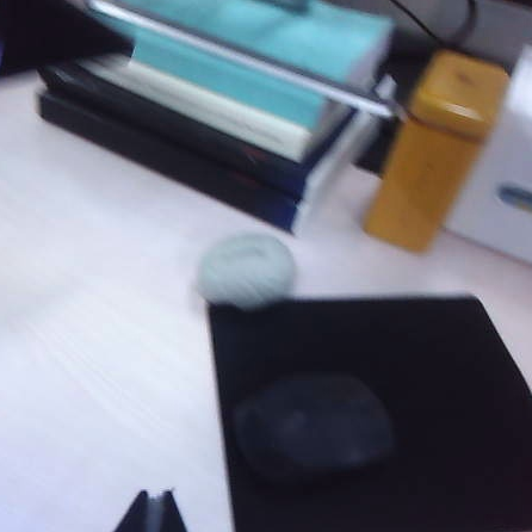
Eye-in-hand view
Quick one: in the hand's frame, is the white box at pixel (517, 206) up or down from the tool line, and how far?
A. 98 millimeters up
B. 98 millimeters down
B
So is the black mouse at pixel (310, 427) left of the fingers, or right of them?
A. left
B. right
B
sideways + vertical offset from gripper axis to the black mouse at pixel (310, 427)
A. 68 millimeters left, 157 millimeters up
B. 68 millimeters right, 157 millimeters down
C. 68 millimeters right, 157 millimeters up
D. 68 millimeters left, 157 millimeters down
B
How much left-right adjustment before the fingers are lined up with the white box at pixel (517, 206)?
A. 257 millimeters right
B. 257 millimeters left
A
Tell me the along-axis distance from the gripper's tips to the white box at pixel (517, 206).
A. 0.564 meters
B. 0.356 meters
B
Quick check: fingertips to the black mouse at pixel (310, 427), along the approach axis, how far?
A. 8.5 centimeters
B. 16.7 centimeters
B
